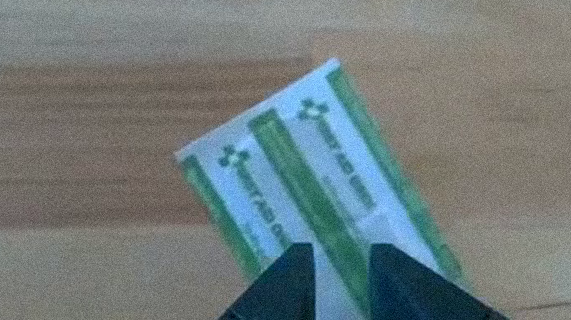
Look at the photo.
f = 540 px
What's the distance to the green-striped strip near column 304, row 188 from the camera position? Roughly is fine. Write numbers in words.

five inches

